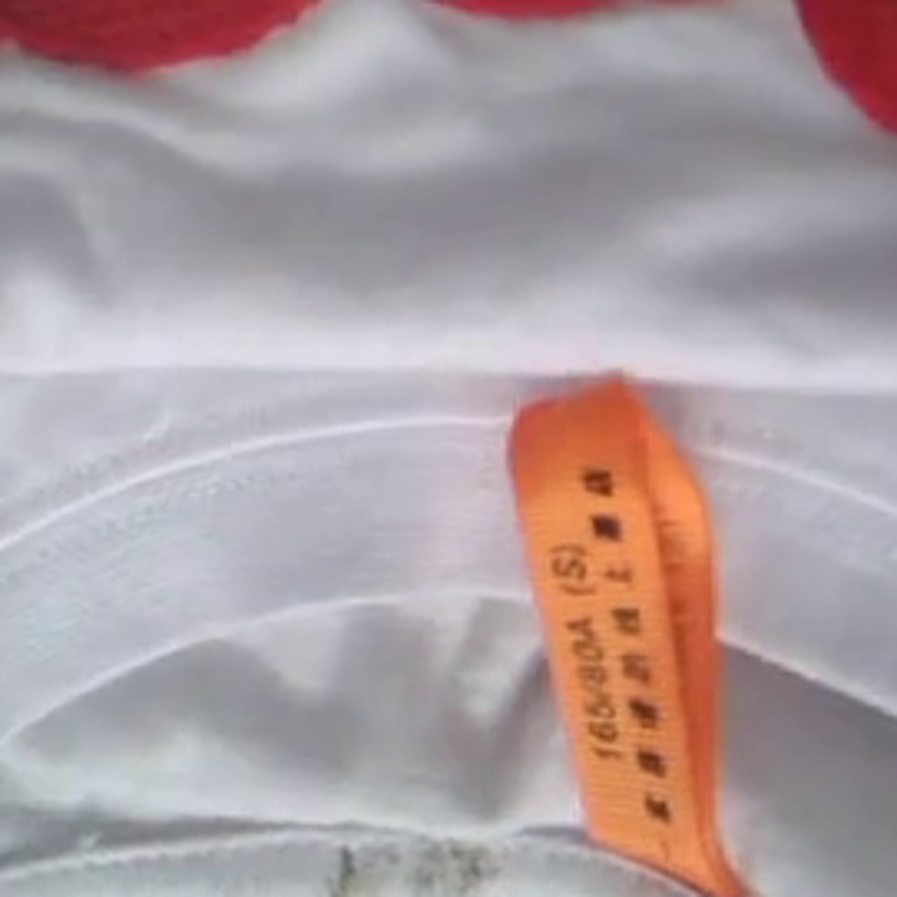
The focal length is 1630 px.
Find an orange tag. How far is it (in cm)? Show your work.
Pixel: (610, 494)
Edge pixels: (589, 389), (688, 883)
Size in pixels = sqrt((688 - 589)^2 + (883 - 389)^2) = 504 px
Real size: about 5.3 cm
Depth = focal length * real size / size in pixels = 1630 * 5.3 / 504 = 17.1 cm
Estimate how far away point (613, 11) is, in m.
0.17
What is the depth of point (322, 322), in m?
0.17
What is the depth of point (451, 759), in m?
0.17
